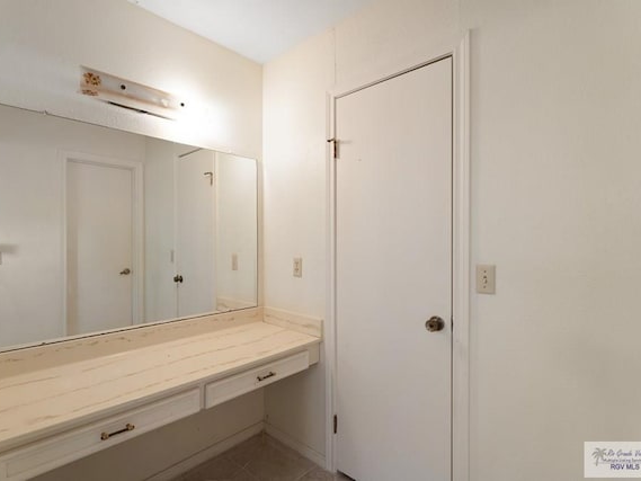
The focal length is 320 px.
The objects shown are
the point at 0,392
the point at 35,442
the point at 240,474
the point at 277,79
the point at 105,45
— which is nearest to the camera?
the point at 35,442

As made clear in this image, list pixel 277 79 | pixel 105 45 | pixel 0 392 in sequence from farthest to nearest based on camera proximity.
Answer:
pixel 277 79 → pixel 105 45 → pixel 0 392

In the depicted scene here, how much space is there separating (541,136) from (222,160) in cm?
169

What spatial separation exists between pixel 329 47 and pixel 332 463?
2.40 meters

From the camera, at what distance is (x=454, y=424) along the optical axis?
1420 mm

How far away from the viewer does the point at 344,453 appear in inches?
72.1

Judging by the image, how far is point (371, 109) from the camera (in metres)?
1.69

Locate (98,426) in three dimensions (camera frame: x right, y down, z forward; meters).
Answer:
(-0.77, 0.64, 1.09)

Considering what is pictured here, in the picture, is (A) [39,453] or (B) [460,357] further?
(B) [460,357]

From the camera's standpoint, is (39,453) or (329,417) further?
(329,417)

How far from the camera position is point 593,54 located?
1122 mm

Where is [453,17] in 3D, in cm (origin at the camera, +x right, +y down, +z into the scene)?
(57, -96, 142)

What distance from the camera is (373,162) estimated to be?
169cm

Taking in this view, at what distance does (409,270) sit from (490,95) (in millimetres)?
810

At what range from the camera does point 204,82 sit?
1.96m

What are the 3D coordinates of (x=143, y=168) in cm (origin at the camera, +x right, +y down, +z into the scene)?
(-97, -39, 173)

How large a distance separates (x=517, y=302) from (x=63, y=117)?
2109mm

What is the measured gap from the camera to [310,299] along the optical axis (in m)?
2.00

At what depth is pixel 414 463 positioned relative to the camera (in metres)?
1.56

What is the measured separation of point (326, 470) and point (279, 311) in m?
0.95

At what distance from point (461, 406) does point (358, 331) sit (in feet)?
1.89

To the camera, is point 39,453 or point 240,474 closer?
point 39,453

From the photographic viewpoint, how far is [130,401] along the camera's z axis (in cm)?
115
